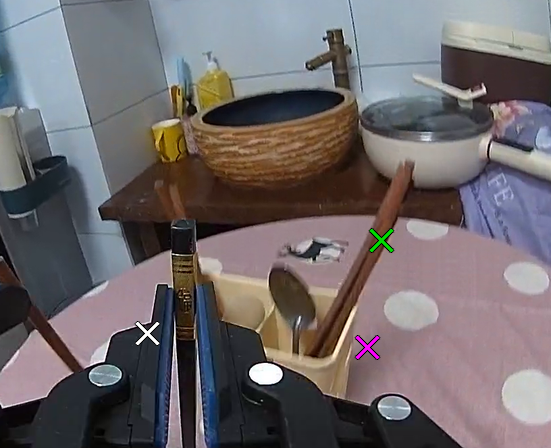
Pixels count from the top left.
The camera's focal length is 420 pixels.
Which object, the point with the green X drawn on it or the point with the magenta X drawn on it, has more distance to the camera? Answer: the point with the magenta X drawn on it
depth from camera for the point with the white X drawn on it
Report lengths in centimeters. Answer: about 9.5 cm
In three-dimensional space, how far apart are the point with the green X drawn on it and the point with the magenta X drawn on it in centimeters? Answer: about 21.9 cm
